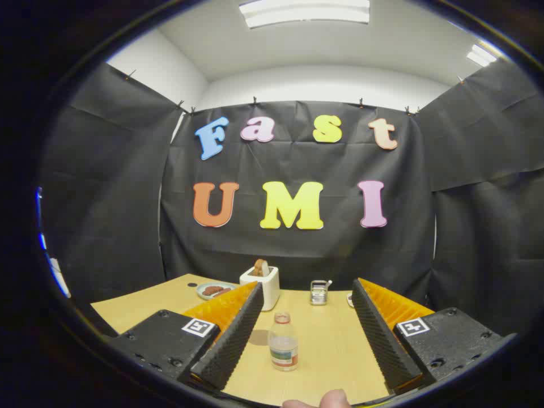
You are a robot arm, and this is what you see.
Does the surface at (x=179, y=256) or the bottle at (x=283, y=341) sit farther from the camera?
surface at (x=179, y=256)
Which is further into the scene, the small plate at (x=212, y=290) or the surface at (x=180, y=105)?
surface at (x=180, y=105)
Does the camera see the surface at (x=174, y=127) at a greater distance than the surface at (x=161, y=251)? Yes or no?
Yes.
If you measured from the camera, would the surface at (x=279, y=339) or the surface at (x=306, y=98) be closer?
surface at (x=279, y=339)
